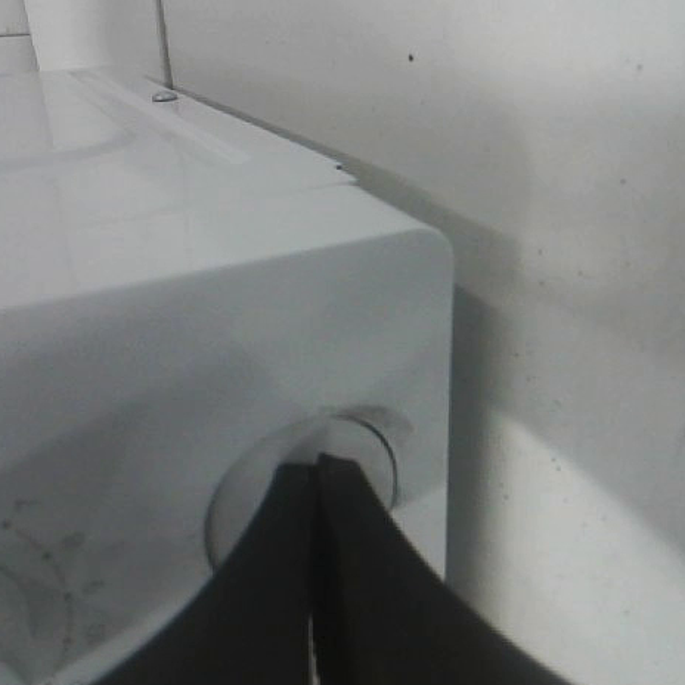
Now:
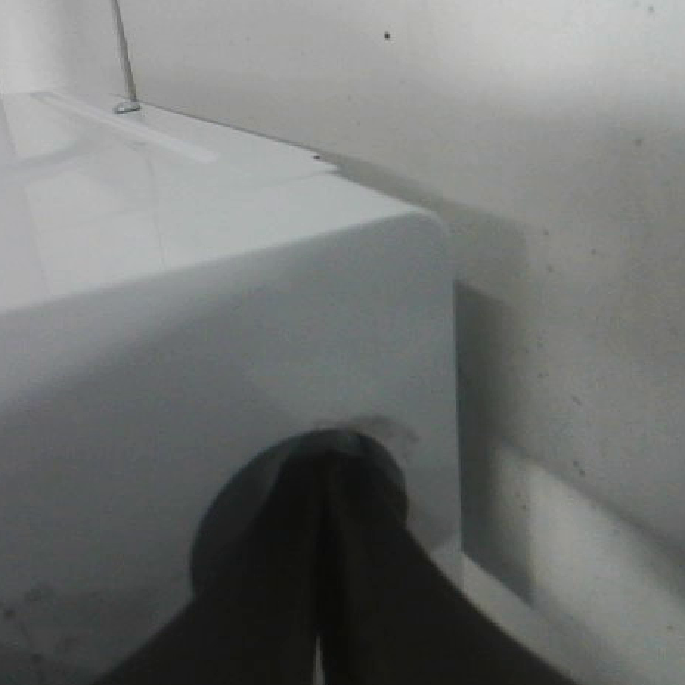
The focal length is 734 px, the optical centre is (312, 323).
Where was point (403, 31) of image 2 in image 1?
[426, 55]
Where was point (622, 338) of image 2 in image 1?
[599, 352]
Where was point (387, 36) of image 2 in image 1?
[411, 57]
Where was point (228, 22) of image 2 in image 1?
[264, 24]
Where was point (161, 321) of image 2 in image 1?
[193, 313]
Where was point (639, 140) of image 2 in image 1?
[623, 179]
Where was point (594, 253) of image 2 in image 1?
[580, 273]
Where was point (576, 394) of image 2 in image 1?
[558, 398]
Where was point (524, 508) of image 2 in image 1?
[507, 497]
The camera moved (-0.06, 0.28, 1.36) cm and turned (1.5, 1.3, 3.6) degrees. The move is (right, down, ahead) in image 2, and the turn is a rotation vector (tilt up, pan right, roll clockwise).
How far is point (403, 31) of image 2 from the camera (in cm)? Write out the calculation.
Match in image 1: (426, 55)
Lens distortion: small
Without the rotation = (426, 55) rotated by (-1.5, -1.3, -3.6) degrees = (392, 71)
Shift in y = 71 - 31 = 40 px
Pixels from centre = 71 - 323 = -252 px
Depth = (focal length * move down - pixels from centre * move ahead) / shift = (734 * 0.28 - (-252) * 1.36) / 40 = (205.52 - (-342.72)) / 40 = 548.24 / 40 = 13.7 cm
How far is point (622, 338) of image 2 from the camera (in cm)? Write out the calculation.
Match in image 1: (599, 352)
Lens distortion: small
Without the rotation = (599, 352) rotated by (-1.5, -1.3, -3.6) degrees = (582, 353)
Shift in x = 582 - 622 = -40 px
Pixels from centre = 582 - 312 = 270 px
Depth = (focal length * move right - pixels from centre * move ahead) / shift = (734 * (-0.06) - 270 * 1.36) / (-40) = (-44.04 - 367.2) / (-40) = -411.24 / (-40) = 10.3 cm
